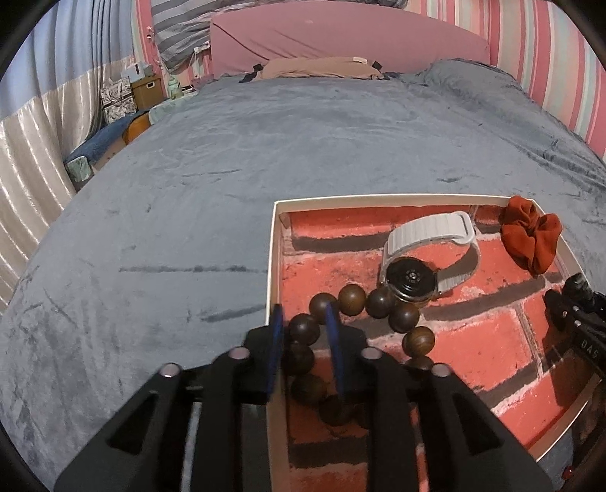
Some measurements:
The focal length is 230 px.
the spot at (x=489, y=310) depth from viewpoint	141 millimetres
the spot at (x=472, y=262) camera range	122 millimetres
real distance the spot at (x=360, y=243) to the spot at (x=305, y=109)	432 millimetres
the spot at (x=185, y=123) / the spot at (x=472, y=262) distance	658 millimetres
